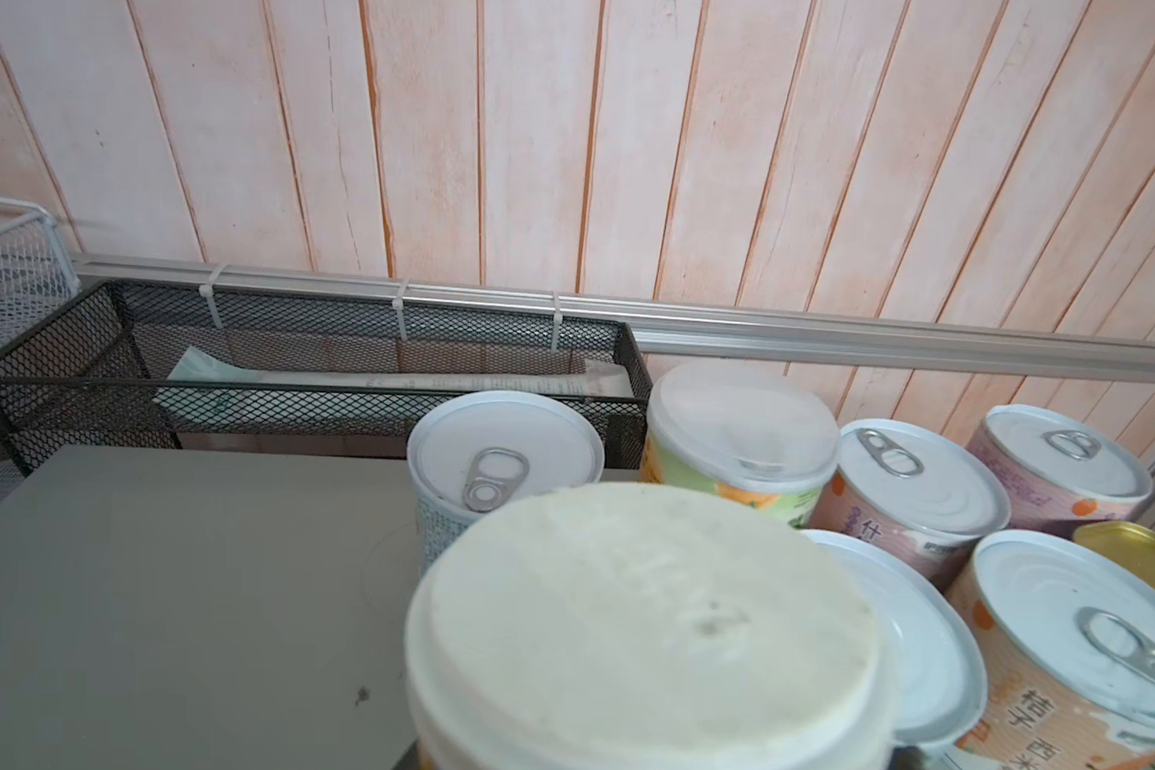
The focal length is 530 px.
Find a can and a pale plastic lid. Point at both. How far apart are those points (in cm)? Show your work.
Can: at (1108, 680), depth ≈ 16.4 cm
Pale plastic lid: at (747, 428), depth ≈ 19.4 cm
Gap in the image plane ≈ 12.9 cm
Depth gap = 19.4 - 16.4 = 3.0 cm
Total distance = sqrt(gap in the image plane^2 + depth gap^2) = sqrt(12.9^2 + 3.0^2) = 13.2 cm
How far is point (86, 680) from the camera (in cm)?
17.9
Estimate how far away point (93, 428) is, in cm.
26.4
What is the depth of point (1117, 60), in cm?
39.9
